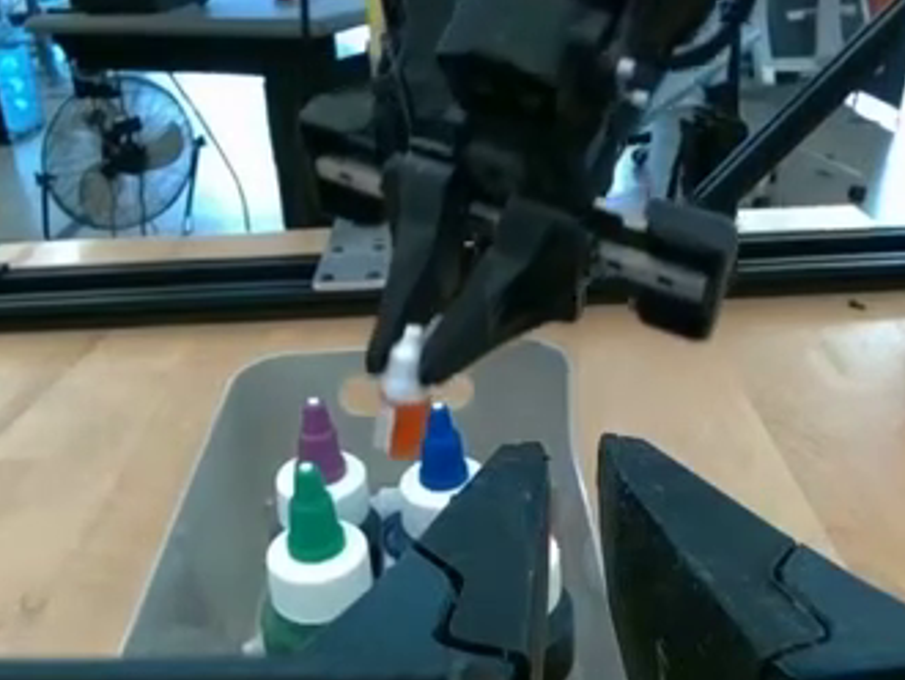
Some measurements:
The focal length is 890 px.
Operator: Where do I need to move, side to side and up and down, to be pointing at the grey tray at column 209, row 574 (cm)?
Robot: 10.0 centimetres to the left and 12.7 centimetres down.
Operator: How much should the claw move across and up or down to aim at the white cap at column 314, row 593 (cm)?
Robot: 5.3 centimetres to the left and 9.2 centimetres down.
Operator: Determine the axial distance between the fingertips and the white cap at column 314, row 593. [cm]
Robot: About 9.2 centimetres, forward only.
Operator: Forward distance along the approach axis, fingertips to the grey tray (cm)?
Robot: Still 14.7 centimetres.
